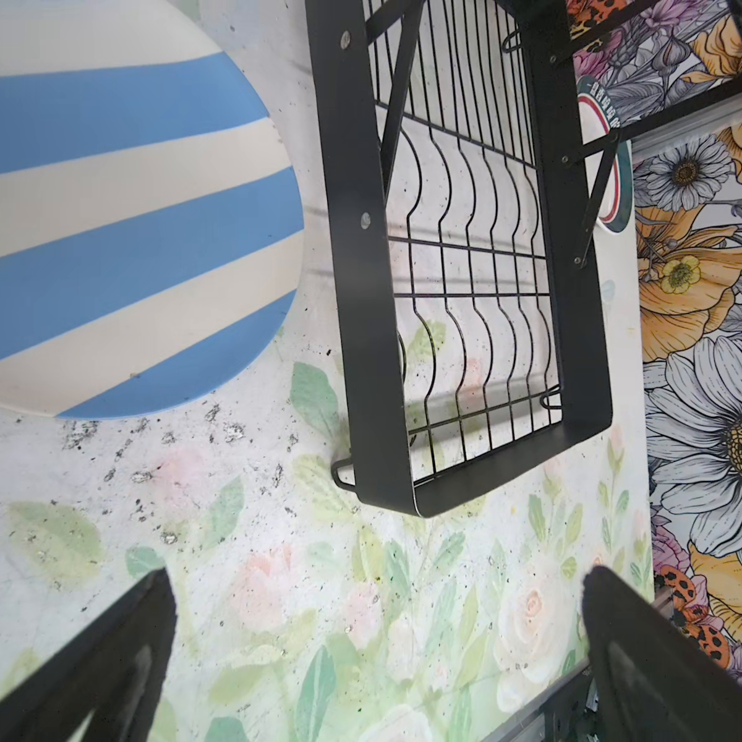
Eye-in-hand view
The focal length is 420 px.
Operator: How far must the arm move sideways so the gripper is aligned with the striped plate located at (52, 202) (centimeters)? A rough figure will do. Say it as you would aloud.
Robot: left fifteen centimetres
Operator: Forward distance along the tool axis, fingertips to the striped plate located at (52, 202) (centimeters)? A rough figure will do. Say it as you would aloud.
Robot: fourteen centimetres
